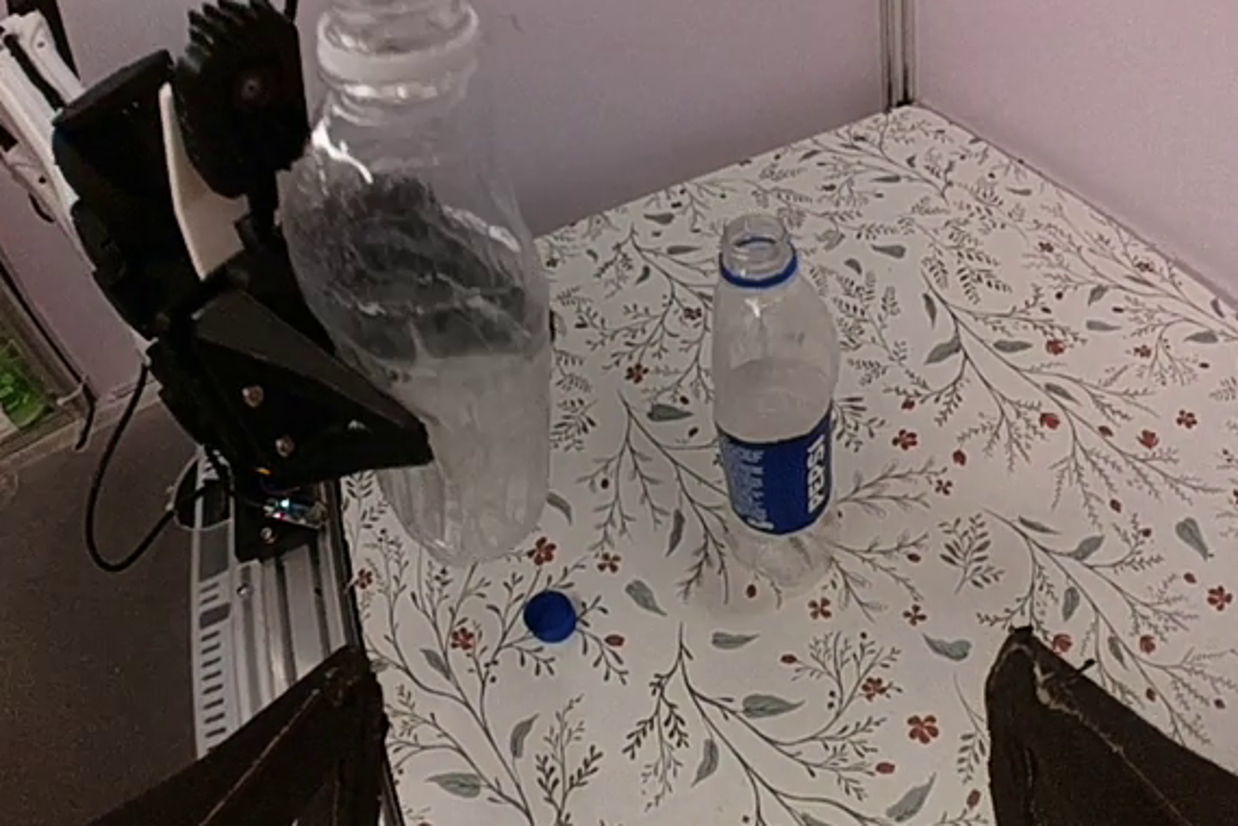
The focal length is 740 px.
### What's the depth to the cap near [548, 616]?
Its depth is about 40.3 cm.

### Before I do anything, I need to know how wide the labelled bottle near [774, 346] is.
I'd say 5.2 cm.

### So how far away from us is the labelled bottle near [774, 346] in this picture?
Around 29.4 cm.

